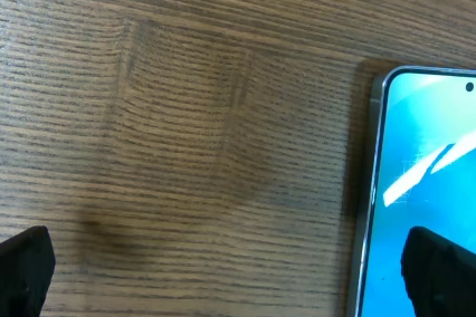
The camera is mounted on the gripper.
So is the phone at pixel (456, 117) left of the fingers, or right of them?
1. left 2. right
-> 2.
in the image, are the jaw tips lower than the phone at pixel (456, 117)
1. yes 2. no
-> 1.
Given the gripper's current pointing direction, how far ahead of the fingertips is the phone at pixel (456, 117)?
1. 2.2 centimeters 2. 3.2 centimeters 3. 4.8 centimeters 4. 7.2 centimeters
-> 3.
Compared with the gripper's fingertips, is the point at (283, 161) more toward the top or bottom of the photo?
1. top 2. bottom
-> 1.
